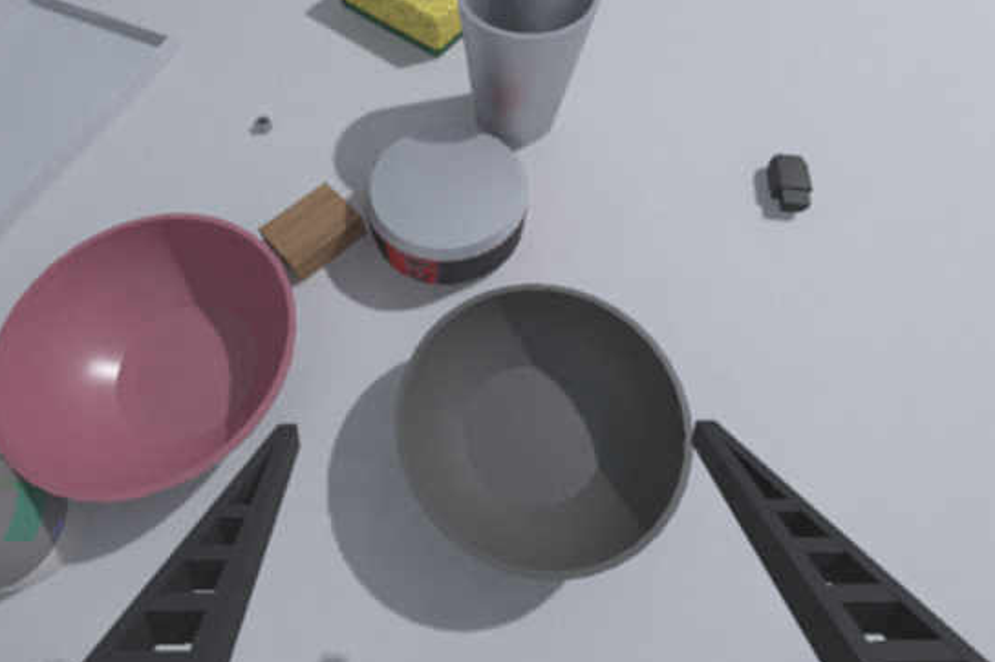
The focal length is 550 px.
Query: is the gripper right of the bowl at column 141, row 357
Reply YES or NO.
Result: YES
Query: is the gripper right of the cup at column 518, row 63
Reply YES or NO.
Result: NO
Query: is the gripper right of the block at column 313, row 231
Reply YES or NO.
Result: YES
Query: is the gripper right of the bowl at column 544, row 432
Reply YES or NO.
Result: NO
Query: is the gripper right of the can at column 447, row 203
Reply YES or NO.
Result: YES
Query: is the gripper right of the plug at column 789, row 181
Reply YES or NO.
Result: NO
